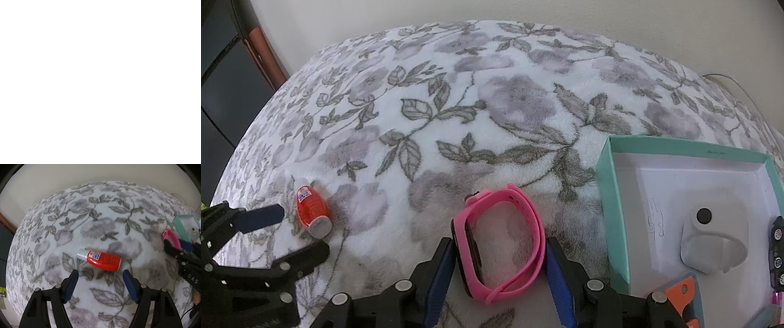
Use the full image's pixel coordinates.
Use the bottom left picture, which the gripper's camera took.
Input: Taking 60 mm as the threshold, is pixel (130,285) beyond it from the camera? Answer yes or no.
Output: yes
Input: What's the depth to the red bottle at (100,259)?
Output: about 11 cm
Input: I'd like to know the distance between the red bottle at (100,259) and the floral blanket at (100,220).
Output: about 9 cm
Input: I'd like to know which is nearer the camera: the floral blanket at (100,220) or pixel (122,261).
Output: pixel (122,261)
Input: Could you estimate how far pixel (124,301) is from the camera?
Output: about 10 cm
